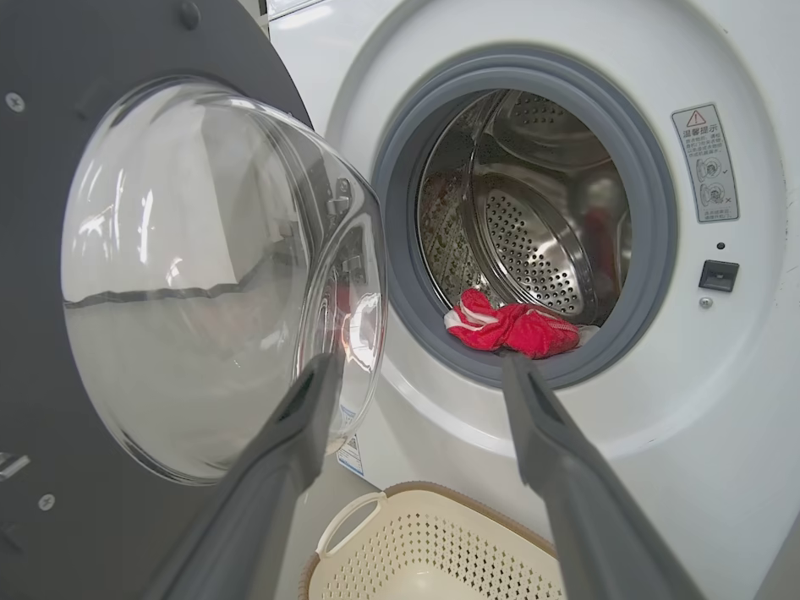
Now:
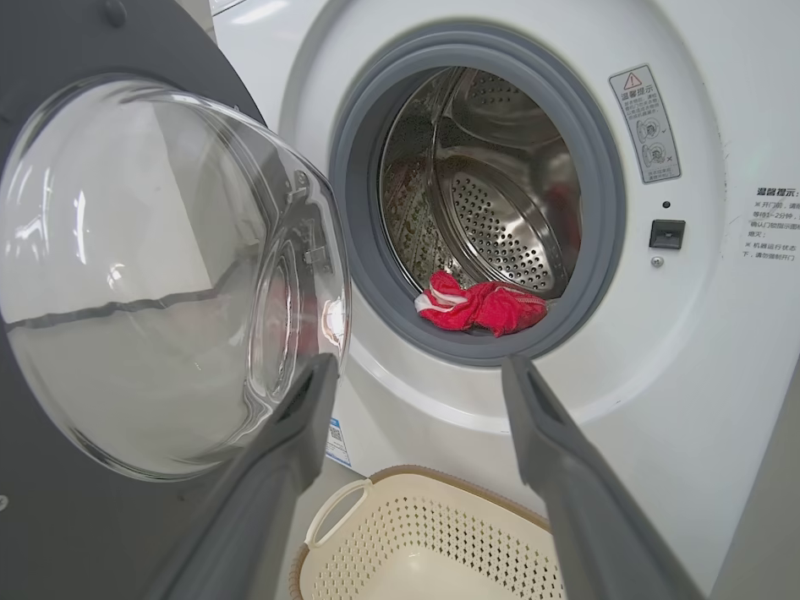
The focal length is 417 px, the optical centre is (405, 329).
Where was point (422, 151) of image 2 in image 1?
[460, 166]
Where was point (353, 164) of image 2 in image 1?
[396, 175]
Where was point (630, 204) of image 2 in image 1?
[682, 242]
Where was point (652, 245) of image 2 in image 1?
[702, 285]
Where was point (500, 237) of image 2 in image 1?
[531, 257]
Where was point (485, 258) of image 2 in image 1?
[514, 277]
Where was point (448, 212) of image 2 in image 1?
[480, 228]
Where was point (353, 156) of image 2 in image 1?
[397, 169]
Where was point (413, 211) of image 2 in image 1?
[446, 225]
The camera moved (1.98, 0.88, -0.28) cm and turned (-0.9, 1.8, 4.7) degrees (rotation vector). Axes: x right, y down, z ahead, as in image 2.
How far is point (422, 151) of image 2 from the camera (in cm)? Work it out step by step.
Same point in image 1: (460, 166)
Lens distortion: small
Corrected for the turn = (460, 166) rotated by (0.9, -1.8, -4.7) degrees = (433, 155)
Shift in x = 433 - 422 = 11 px
Pixels from centre = 433 - 405 = 28 px
Depth = (focal length · move right - pixels from centre · move ahead) / shift = (417 · 1.98 - 28 · (-0.28)) / 11 = (825.66 - (-7.84)) / 11 = 833.5 / 11 = 75.8 cm
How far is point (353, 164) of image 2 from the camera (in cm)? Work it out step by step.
Same point in image 1: (396, 175)
Lens distortion: small
Corrected for the turn = (396, 175) rotated by (0.9, -1.8, -4.7) degrees = (370, 169)
Shift in x = 370 - 353 = 17 px
Pixels from centre = 370 - 405 = -35 px
Depth = (focal length · move right - pixels from centre · move ahead) / shift = (417 · 1.98 - (-35) · (-0.28)) / 17 = (825.66 - 9.8) / 17 = 815.86 / 17 = 48.0 cm
